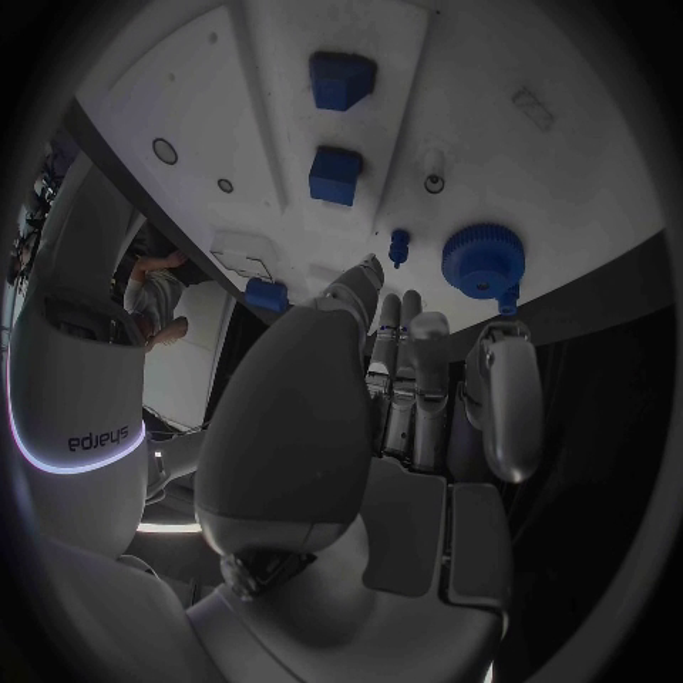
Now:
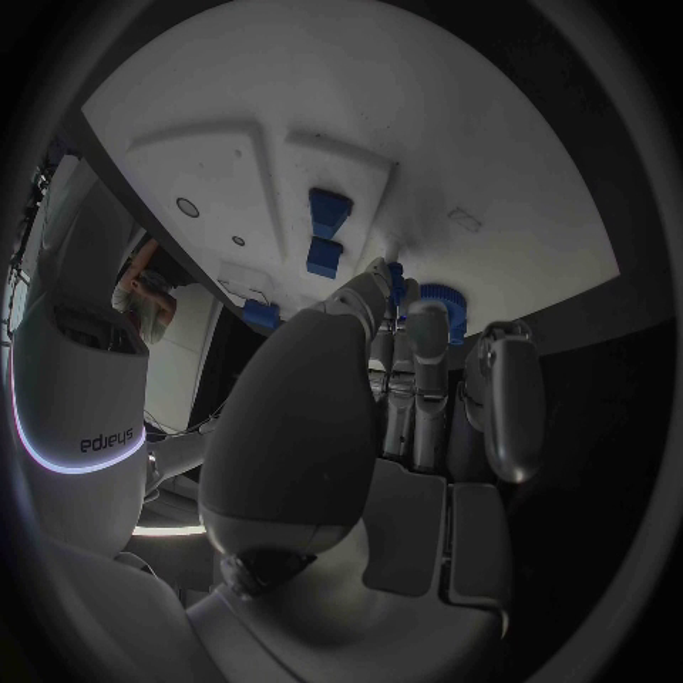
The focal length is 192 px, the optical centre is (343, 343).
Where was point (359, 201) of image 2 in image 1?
[385, 64]
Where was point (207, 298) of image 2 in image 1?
[221, 295]
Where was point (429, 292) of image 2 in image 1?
[476, 234]
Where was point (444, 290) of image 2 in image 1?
[497, 231]
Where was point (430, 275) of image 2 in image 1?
[479, 209]
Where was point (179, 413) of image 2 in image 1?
[191, 411]
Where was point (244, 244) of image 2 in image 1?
[232, 189]
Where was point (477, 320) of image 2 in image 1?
[532, 282]
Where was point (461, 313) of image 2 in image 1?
[518, 268]
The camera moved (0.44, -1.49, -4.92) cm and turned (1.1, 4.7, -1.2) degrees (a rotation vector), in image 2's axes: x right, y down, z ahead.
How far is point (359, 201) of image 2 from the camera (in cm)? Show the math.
In image 1: (385, 64)
Lens distortion: too large to triangulate
Depth by eye ≈ 8.9 cm
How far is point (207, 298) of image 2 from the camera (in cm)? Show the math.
In image 1: (221, 295)
Lens distortion: too large to triangulate
Depth by eye ≈ 155.2 cm
